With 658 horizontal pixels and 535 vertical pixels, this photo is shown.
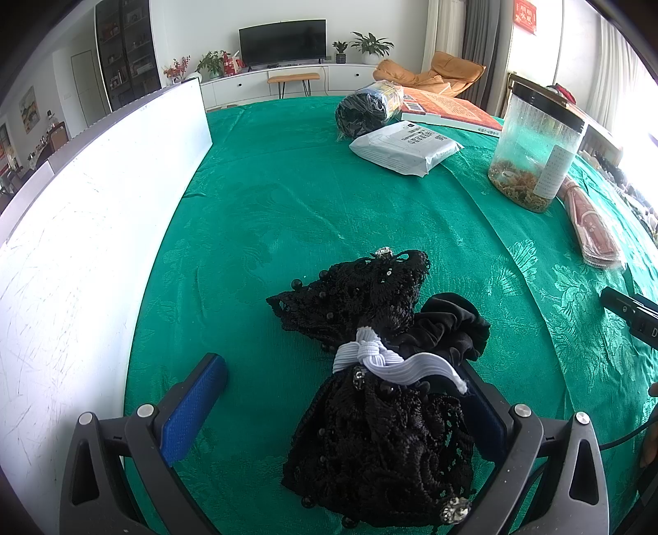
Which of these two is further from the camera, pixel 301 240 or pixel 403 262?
pixel 301 240

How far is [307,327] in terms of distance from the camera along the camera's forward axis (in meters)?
0.110

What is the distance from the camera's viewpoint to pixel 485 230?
0.170m

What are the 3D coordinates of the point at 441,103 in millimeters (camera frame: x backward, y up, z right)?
(-333, 314, 191)

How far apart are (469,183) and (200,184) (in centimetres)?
26.5

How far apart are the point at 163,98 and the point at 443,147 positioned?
264mm

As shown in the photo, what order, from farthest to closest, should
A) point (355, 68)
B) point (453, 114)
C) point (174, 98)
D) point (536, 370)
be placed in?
point (355, 68)
point (453, 114)
point (174, 98)
point (536, 370)

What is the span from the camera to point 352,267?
0.113 meters

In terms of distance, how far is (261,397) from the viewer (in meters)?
0.103

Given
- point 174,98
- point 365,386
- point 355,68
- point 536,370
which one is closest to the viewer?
point 365,386

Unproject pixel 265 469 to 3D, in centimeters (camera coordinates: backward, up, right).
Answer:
(-8.3, -7.9, -2.8)

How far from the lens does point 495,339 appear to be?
11.8 cm

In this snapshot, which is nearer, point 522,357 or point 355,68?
point 522,357

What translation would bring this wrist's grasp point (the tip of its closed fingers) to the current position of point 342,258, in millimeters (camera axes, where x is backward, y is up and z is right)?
(-21, 49, 6)

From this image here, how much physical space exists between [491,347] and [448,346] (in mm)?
46

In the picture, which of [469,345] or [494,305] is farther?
[494,305]

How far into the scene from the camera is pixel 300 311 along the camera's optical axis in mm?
112

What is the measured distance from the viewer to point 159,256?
0.510 ft

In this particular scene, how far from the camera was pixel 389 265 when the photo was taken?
0.106 meters

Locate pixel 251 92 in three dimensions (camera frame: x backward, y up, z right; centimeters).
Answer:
(-194.6, 192.2, -82.1)

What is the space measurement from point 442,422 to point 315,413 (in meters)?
0.044

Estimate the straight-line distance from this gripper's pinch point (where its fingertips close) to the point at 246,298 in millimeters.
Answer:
54

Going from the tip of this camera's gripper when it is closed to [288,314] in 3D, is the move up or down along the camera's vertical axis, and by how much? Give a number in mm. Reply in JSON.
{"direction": "up", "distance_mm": 20}

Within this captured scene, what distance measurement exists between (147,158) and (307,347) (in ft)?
0.577

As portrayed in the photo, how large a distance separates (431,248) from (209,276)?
0.143 m

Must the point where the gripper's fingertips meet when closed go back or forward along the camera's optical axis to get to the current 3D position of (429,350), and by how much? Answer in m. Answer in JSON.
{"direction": "back", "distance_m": 0.039}

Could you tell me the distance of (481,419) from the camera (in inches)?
2.65
